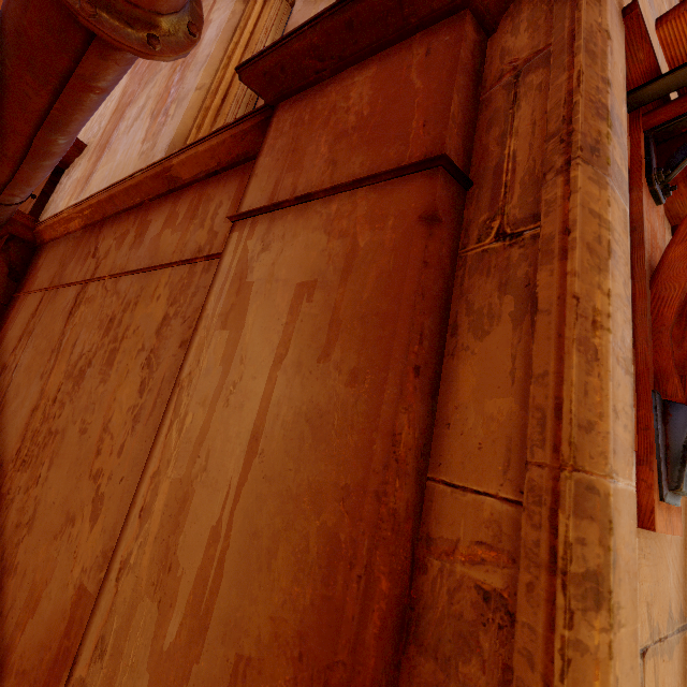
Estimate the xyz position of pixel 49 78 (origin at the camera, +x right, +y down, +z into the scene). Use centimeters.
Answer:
(-158, -143, 185)

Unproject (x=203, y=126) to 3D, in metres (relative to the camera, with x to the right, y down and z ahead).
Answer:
(-1.45, -2.24, 3.54)

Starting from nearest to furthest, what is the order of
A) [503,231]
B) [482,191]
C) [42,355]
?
[503,231] < [482,191] < [42,355]

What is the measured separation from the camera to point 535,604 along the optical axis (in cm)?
60

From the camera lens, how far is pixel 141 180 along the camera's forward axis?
9.47 ft

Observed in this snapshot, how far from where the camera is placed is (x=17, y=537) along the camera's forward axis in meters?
2.07

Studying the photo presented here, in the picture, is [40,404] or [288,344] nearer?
[288,344]

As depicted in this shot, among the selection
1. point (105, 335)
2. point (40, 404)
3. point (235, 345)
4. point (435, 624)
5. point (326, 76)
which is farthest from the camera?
point (40, 404)

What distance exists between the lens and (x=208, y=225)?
2223mm

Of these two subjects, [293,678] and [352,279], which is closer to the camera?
[293,678]

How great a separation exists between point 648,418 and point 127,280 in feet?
10.1

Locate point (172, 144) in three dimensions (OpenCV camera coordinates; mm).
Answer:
(-1724, -2005, 3459)

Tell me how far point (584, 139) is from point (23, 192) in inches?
173

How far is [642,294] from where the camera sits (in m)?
1.12

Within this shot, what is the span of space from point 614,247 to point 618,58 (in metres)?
0.69

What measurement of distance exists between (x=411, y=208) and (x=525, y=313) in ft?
1.56

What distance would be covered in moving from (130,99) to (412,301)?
6.48m

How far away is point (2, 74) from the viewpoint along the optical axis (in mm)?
1949

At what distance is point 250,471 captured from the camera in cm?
102

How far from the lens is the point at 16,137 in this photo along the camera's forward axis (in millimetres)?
2371

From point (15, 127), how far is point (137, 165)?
157 cm

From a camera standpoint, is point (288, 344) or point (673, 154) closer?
point (288, 344)

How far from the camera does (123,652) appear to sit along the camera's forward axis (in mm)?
1030
